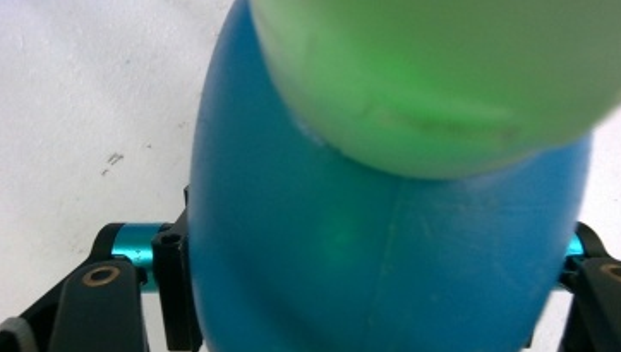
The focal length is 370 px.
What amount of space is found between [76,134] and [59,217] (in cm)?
5.0

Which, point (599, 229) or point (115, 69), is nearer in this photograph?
point (599, 229)

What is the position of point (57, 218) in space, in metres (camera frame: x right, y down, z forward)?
(-0.144, 0.024, 0.204)

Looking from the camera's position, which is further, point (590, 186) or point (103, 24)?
point (103, 24)

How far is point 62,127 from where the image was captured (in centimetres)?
21.9

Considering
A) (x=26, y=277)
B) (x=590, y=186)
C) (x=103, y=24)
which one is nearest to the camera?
(x=26, y=277)

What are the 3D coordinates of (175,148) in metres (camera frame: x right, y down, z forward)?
(-0.080, -0.016, 0.217)

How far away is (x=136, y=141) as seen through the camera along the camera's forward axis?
0.217 m

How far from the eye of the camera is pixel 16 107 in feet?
0.730

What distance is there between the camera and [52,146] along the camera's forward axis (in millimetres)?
216

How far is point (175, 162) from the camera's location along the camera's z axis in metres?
0.214

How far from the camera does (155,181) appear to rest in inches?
8.31

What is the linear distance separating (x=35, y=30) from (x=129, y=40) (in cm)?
6.6

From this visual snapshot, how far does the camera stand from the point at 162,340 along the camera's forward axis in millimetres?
188

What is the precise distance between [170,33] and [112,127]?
7.2cm

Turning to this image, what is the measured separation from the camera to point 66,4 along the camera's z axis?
24.4cm

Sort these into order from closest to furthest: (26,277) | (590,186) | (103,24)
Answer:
(26,277), (590,186), (103,24)

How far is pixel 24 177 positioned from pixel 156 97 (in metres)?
0.090

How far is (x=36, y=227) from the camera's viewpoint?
0.203 metres

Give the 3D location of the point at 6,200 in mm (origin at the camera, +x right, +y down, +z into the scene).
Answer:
(-176, 14, 207)

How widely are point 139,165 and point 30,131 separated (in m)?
0.074
